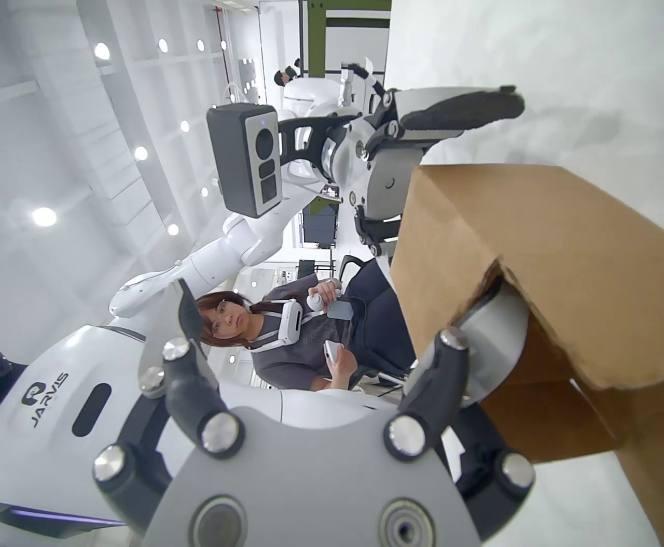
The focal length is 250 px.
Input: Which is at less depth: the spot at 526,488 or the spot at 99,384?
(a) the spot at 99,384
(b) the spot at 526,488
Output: (b) the spot at 526,488
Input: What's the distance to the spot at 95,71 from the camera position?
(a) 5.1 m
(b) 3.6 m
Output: (b) 3.6 m
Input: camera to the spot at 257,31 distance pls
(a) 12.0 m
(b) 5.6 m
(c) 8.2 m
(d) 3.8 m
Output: (b) 5.6 m
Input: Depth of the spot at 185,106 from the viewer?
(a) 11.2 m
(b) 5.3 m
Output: (b) 5.3 m
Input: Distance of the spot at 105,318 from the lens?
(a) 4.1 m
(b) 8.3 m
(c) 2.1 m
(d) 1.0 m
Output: (a) 4.1 m
